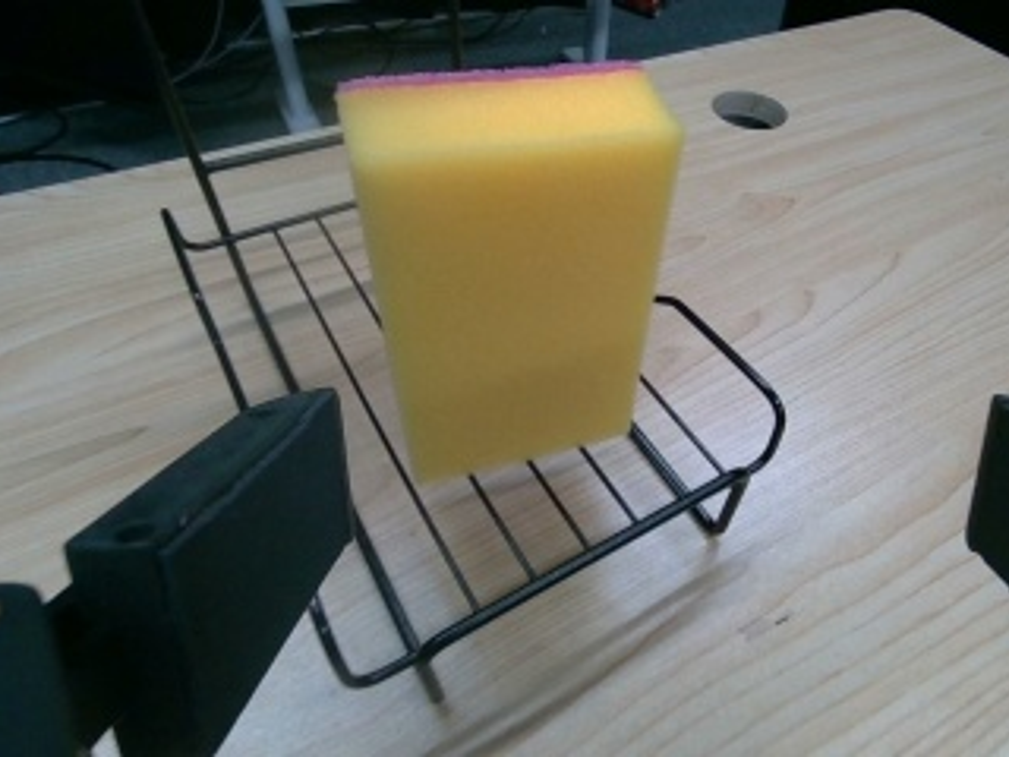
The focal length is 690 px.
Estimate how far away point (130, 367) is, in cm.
27.0
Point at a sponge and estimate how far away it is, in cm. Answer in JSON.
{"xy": [512, 162], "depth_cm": 14.2}
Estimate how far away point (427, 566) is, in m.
0.228
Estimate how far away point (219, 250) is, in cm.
31.7
